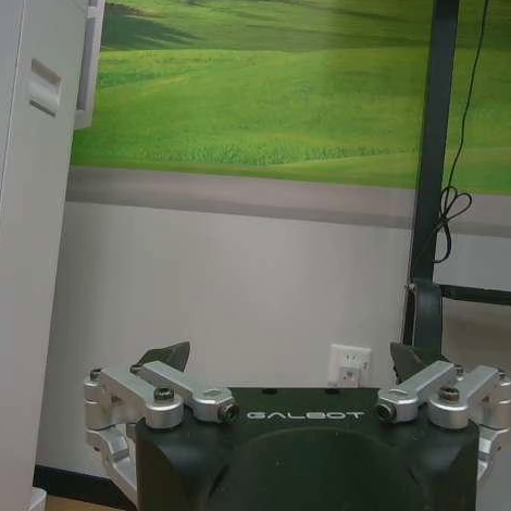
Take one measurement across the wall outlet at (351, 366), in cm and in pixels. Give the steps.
Real span ≈ 8.2 cm
Opposite edges: (330, 364), (370, 368)
Span in the image = √((370 − 330)² + (368 − 364)²) = 40 px
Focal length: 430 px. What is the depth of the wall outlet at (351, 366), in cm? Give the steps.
Depth = focal length × real span / span in the image = 430 × 8.2 / 40 = 88.1 cm
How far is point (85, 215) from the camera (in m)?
0.990
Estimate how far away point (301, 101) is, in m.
0.925
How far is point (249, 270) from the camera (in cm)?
93.2
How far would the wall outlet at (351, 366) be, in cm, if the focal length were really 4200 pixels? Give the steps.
Depth = focal length × real span / span in the image = 4200 × 8.2 / 40 = 861.0 cm
